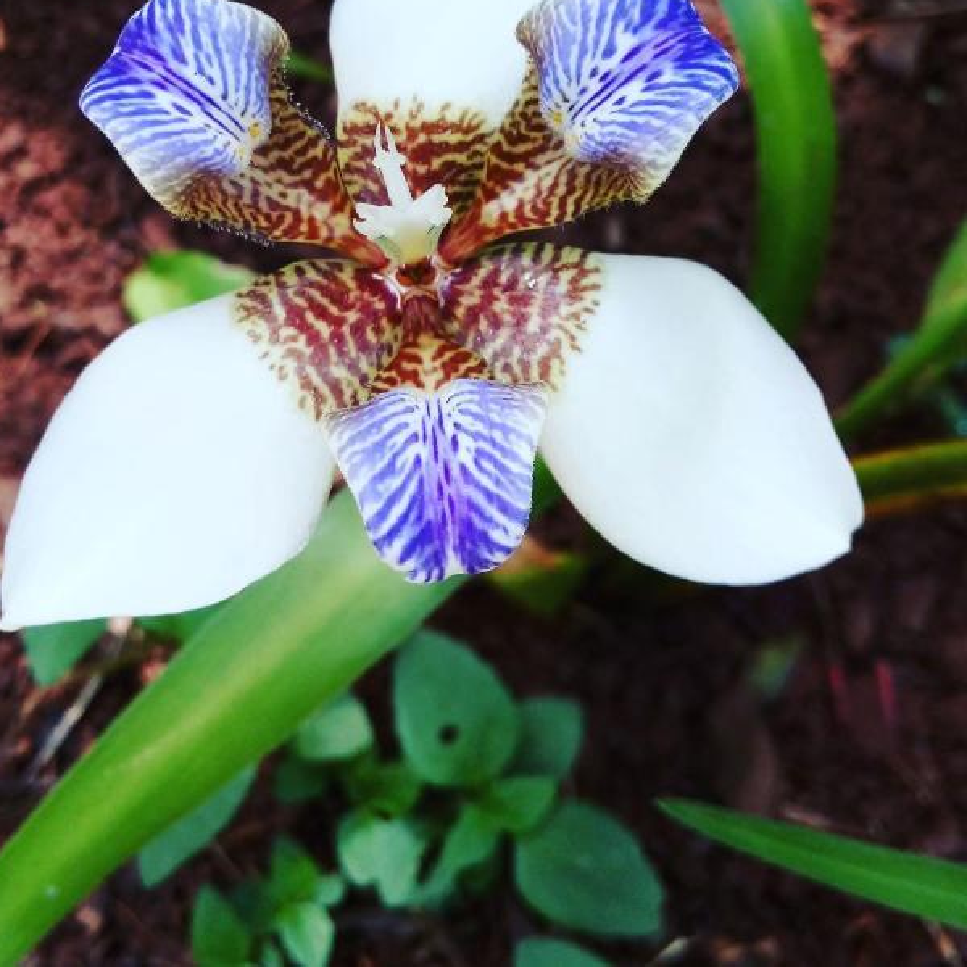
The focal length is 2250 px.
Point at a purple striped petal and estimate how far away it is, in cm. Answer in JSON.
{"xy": [442, 473], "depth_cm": 20.5}
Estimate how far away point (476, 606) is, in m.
0.292
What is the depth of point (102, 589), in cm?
21.1
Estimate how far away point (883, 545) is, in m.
0.298
